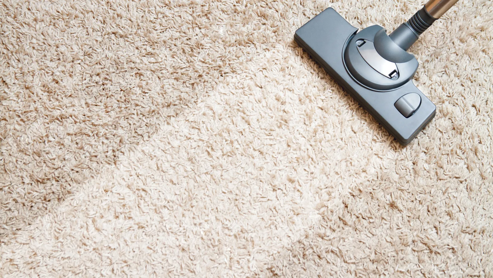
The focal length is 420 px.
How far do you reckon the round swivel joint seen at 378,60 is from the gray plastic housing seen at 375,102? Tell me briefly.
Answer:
Looks like 69 mm.
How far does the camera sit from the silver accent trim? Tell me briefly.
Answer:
It's about 696 mm away.
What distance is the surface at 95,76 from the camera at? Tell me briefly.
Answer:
Approximately 750 mm.
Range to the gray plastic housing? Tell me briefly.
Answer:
About 700 mm.
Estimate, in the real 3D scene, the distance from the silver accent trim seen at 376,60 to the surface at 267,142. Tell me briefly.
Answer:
Close to 226 mm.
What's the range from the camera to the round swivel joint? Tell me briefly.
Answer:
Depth: 696 mm.
